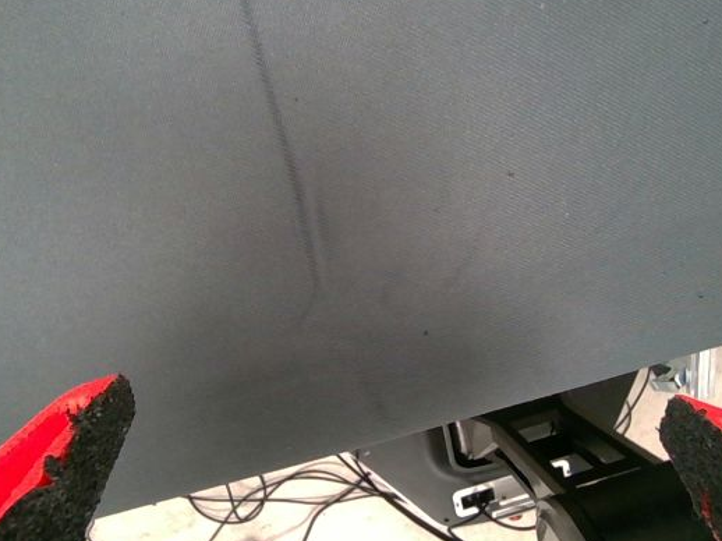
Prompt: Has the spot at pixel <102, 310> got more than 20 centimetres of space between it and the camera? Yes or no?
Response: No

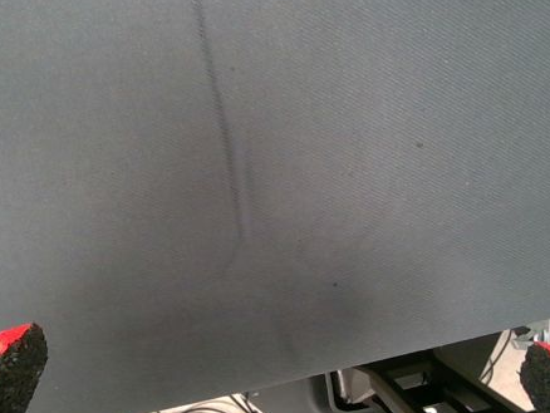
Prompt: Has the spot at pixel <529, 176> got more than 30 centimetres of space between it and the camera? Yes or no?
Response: No

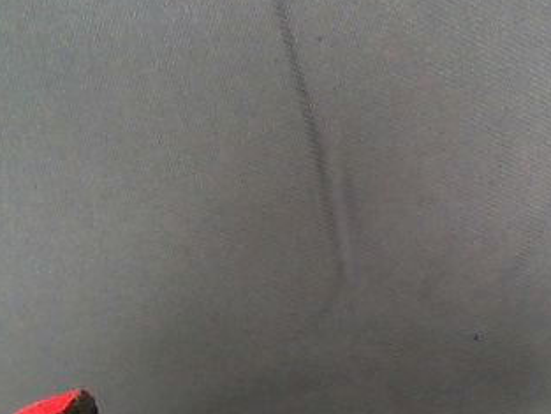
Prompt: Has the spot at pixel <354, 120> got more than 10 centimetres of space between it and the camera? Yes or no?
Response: Yes

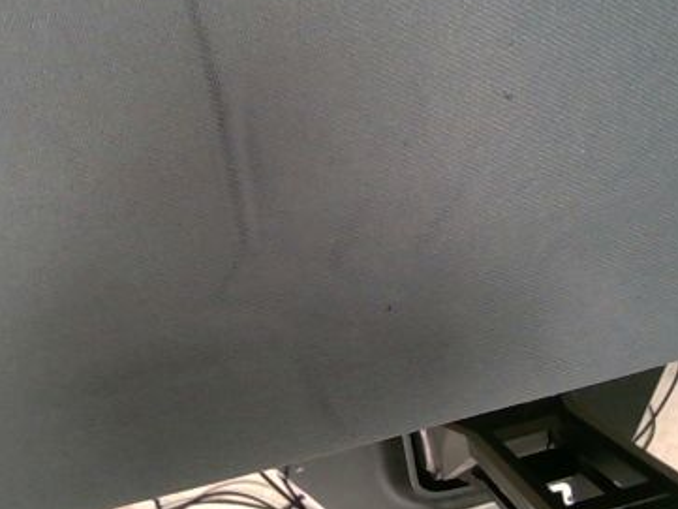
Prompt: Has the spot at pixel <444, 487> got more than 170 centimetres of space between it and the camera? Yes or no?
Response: No

